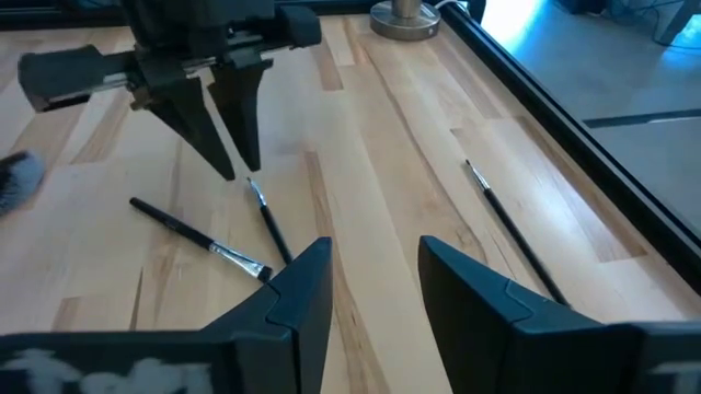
Query: Were the photo reflected across its horizontal midline, where would the silver ferrule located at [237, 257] end up, left or right? Answer in JSON.
Result: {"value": "left"}
Query: Is the gripper's horizontal pixel coordinate larger or smaller than the silver ferrule's, when x is measured from the right edge of the camera image? Answer in JSON.
Result: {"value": "smaller"}
